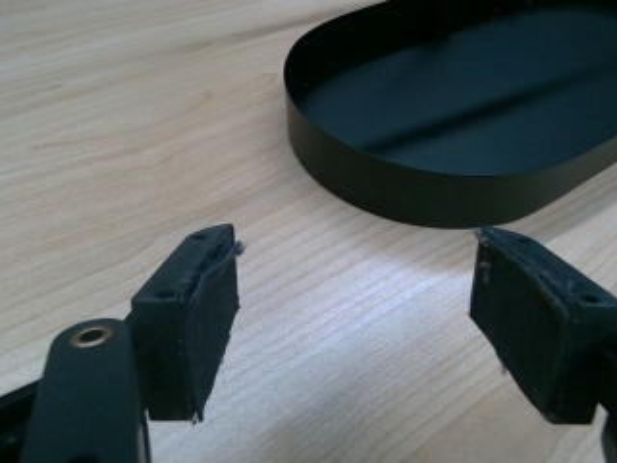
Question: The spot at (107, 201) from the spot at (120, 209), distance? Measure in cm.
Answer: About 0.9 centimeters

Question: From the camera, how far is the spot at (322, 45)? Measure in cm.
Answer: About 23.9 centimeters

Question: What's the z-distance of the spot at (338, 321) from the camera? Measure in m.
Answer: About 0.150 meters

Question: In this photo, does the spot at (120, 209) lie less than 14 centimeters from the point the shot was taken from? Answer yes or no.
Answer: No

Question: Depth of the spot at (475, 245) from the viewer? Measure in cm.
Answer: About 17.0 centimeters

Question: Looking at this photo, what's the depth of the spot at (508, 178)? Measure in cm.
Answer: About 15.6 centimeters

